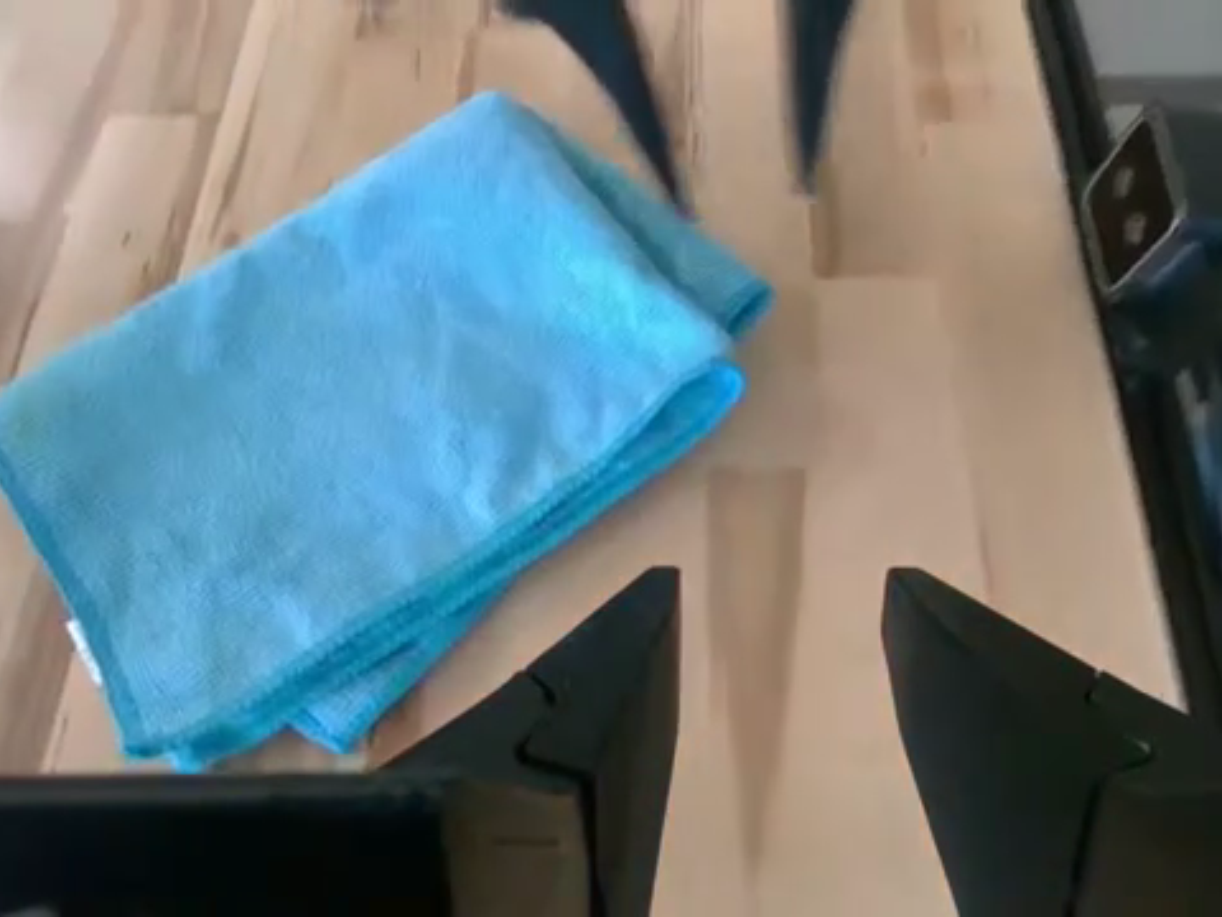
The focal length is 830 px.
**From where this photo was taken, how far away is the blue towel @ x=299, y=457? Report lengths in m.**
~0.239 metres.

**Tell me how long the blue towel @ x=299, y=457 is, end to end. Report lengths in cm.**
~20.9 centimetres.

